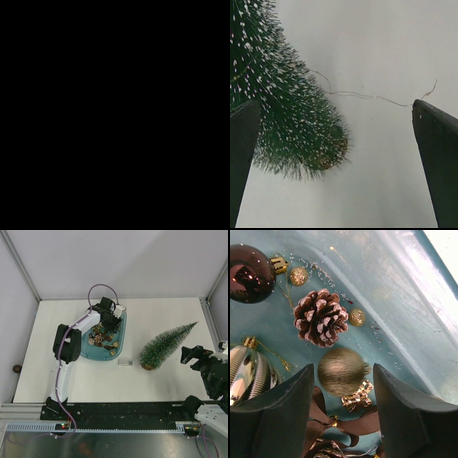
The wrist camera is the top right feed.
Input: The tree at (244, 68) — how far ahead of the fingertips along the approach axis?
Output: Close to 27 millimeters.
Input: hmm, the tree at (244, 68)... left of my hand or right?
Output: Hmm, left.
